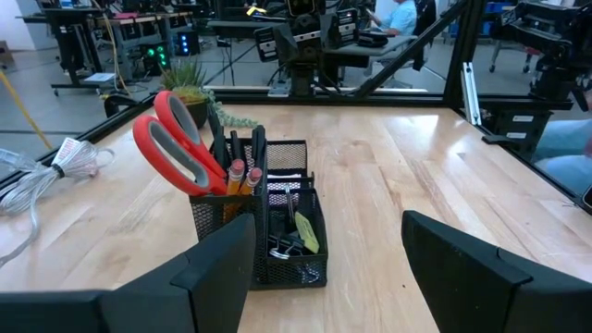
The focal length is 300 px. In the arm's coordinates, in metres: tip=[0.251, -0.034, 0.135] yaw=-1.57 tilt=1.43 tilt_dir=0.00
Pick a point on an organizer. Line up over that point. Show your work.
Organizer: at (295, 266)
Spot straight below the gripper: below the image
Offset right in the image ~ -0.010 m
Offset up in the image ~ 0.096 m
Image right, in the arm's axes = (cos(yaw), sin(yaw)) = (cos(-1.57), sin(-1.57)) = (0.001, -1.000)
Image up, in the arm's axes = (-sin(yaw), cos(yaw)) = (1.000, 0.001)
Move = offset right * image right + offset up * image up = -0.010 * (0.001, -1.000) + 0.096 * (1.000, 0.001) = (0.096, 0.010) m
Goal = tip + move = (0.251, -0.034) + (0.096, 0.010) = (0.347, -0.024) m
Length of the move = sqrt(0.096**2 + 0.010**2) = 0.097 m
Lined up already (within 0.02 m)? 0.097 >= 0.02, so no
